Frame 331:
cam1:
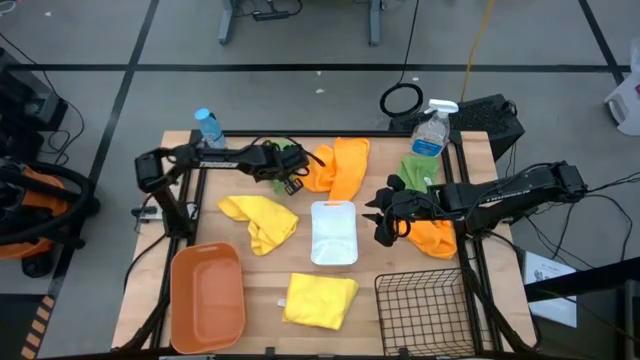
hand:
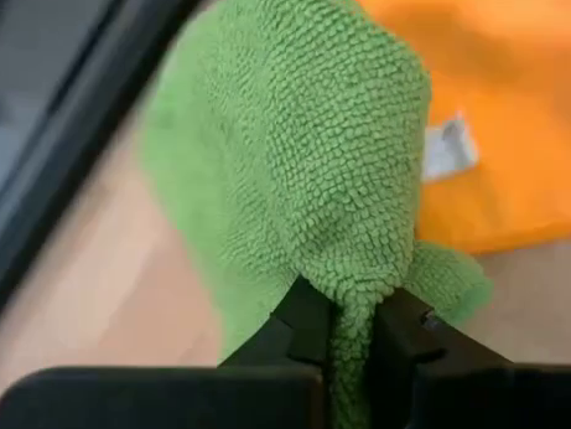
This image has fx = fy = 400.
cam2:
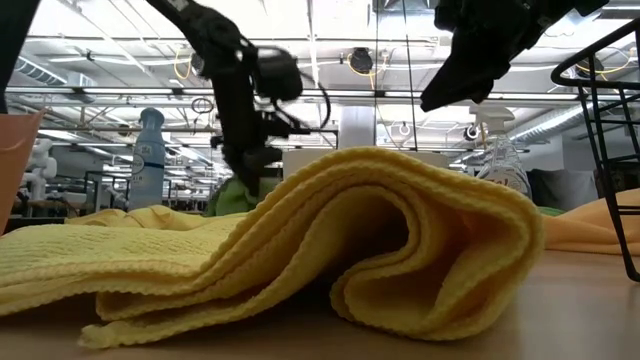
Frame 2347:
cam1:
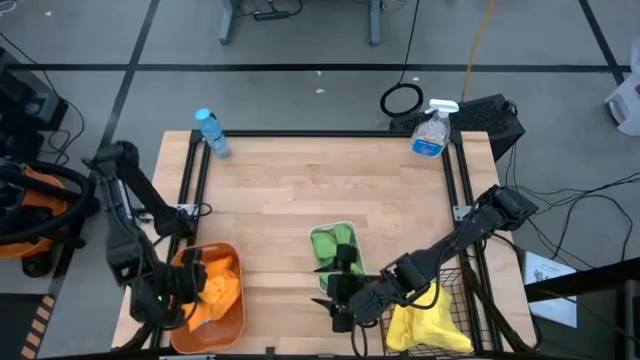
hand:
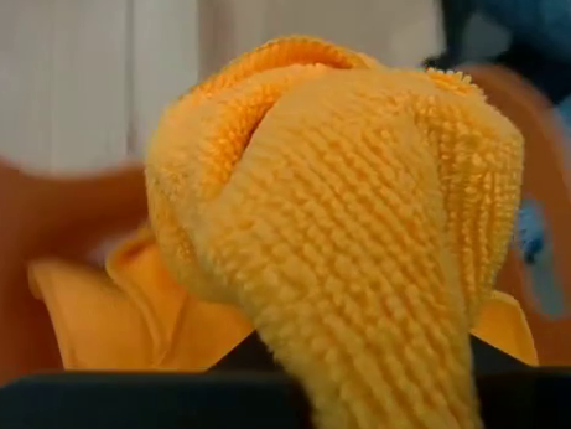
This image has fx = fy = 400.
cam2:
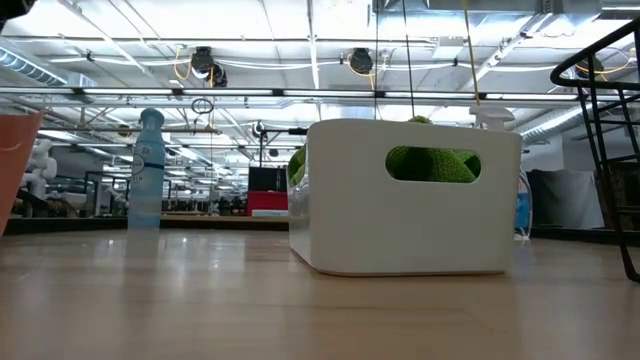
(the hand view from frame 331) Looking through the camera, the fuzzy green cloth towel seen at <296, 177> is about 10cm away.
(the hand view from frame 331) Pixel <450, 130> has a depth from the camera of 17cm.
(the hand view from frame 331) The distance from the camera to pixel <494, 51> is 16cm.
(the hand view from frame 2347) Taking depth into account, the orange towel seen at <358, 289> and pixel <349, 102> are 4cm apart.
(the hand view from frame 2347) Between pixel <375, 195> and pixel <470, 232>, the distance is 2cm.
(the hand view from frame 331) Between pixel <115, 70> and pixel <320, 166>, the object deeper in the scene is pixel <115, 70>.
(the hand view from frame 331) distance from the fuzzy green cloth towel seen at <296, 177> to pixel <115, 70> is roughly 18cm
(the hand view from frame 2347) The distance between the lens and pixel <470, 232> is 7cm.
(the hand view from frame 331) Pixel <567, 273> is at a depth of 15cm.
